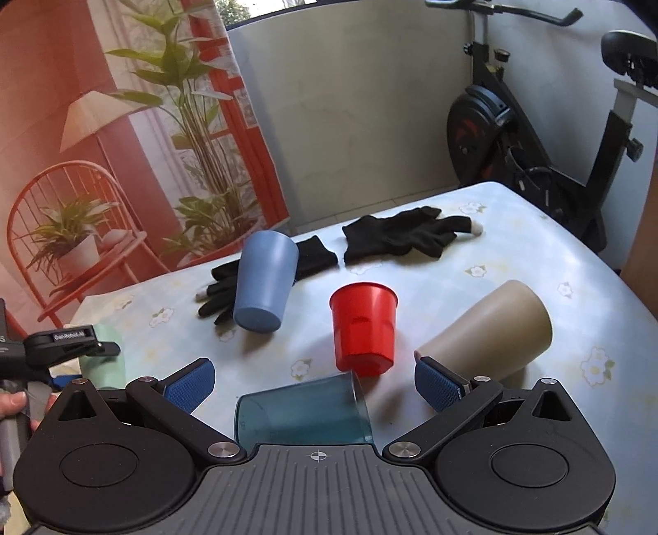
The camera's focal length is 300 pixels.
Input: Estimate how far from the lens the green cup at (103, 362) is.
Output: 0.306 m
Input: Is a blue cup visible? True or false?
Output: True
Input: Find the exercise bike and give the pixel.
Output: (534, 136)
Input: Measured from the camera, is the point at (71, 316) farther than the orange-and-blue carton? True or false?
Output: Orange-and-blue carton not visible
